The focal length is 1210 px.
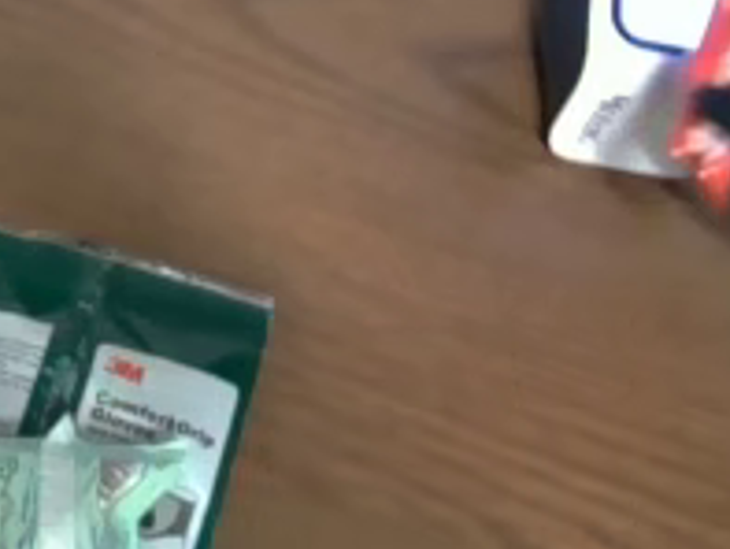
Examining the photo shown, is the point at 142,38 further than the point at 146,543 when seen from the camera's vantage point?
Yes

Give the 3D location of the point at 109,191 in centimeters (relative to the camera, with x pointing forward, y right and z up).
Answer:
(53.4, -11.4, 3.7)

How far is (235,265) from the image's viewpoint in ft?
1.76

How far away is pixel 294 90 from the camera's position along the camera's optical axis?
59.6 centimetres

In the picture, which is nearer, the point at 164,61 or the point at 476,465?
the point at 476,465

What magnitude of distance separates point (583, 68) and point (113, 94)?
21.5 centimetres

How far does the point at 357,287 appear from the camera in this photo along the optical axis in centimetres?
55.5

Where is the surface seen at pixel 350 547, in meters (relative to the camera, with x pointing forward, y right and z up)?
(0.494, -0.008, -0.108)

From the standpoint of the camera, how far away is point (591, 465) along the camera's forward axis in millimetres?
552

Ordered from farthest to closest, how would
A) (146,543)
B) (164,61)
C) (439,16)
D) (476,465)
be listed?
(439,16) → (164,61) → (476,465) → (146,543)

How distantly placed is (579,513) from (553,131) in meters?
0.18

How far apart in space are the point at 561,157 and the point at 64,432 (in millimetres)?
301

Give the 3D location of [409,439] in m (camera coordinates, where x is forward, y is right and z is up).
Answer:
(0.527, 0.016, -0.069)

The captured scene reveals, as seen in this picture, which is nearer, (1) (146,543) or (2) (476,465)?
(1) (146,543)

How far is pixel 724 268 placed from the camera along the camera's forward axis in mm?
630

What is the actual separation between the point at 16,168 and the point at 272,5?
0.556 feet

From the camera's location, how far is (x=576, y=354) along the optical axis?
1.893 feet

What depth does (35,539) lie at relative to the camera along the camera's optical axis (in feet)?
1.31

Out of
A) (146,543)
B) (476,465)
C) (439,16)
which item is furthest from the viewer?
(439,16)

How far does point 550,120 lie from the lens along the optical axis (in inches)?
24.69

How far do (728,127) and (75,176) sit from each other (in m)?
0.27

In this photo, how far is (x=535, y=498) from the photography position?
1.752 ft

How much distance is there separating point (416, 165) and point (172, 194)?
123 mm
